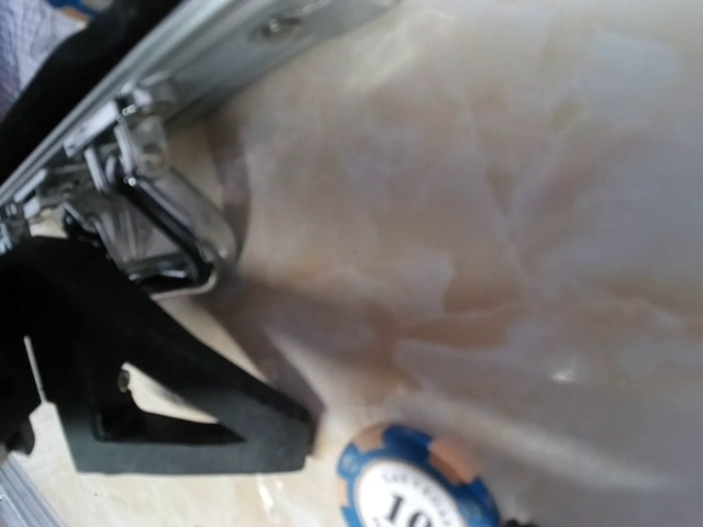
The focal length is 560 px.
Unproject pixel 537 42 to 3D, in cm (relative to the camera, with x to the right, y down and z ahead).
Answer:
(2.7, -3.1, 7.4)

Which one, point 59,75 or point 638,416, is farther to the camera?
point 59,75

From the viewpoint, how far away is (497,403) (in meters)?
0.091

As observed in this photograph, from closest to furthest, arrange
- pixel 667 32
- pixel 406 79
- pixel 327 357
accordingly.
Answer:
pixel 667 32 < pixel 406 79 < pixel 327 357

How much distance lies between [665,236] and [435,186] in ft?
0.121

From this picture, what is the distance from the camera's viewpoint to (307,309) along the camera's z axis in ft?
0.387

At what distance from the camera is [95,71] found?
3.62 inches

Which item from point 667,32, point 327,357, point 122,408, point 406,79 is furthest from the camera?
point 122,408

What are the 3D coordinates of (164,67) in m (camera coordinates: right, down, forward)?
(-0.029, -0.032, 0.085)

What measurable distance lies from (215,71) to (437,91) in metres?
0.040

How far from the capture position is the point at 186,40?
0.077 m

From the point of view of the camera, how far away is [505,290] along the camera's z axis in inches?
3.39

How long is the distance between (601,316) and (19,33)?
160mm

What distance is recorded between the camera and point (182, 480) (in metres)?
0.181

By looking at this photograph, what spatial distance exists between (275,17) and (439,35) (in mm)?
26

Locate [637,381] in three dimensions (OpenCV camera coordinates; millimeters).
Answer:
(42, 17, 74)

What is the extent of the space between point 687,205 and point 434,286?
4.3 cm

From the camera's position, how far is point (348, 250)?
0.349ft

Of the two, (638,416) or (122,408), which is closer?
(638,416)

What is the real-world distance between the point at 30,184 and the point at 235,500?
0.106 m

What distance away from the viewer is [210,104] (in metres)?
0.120

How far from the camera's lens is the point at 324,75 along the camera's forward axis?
0.101 meters
